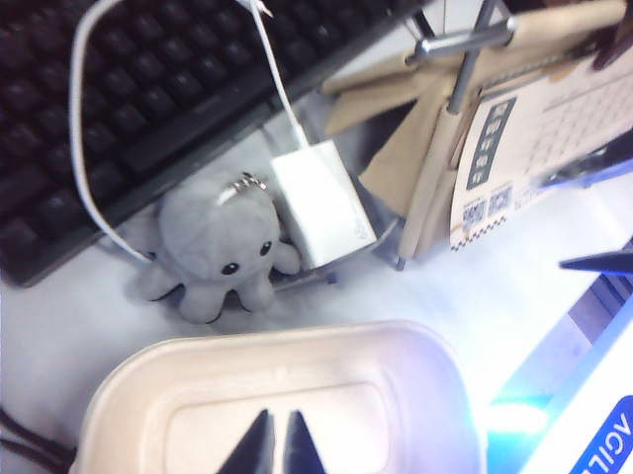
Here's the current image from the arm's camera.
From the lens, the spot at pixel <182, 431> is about 23.5 centimetres away.
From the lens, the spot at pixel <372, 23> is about 31.4 centimetres away.
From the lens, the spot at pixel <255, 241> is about 21.7 centimetres away.
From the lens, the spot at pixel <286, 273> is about 25.8 centimetres away.
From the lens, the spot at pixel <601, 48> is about 21.8 centimetres away.
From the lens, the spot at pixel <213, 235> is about 20.9 centimetres away.
